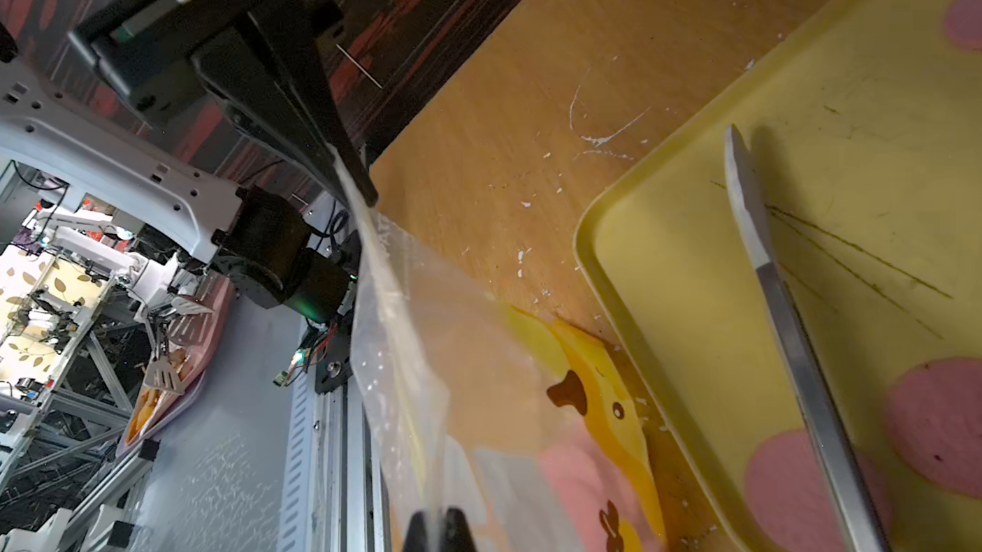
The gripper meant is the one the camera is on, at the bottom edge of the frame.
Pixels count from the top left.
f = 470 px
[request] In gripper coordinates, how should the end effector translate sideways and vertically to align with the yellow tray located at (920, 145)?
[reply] right: 8.3 inches, up: 1.6 inches
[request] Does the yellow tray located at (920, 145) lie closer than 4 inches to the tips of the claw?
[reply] no
